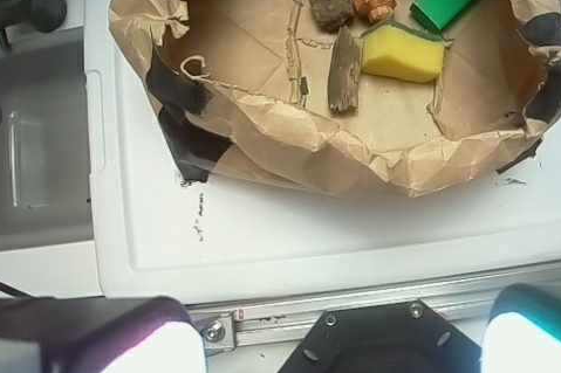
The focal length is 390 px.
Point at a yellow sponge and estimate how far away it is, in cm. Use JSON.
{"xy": [402, 54], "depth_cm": 27.2}
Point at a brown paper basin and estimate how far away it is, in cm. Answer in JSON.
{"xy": [132, 9], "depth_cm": 20.2}
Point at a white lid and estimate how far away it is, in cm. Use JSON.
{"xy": [327, 237], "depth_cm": 28.1}
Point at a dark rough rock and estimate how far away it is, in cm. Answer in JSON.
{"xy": [332, 0], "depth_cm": 28.8}
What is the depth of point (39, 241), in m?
0.289
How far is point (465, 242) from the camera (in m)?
0.281
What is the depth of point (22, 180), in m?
0.296
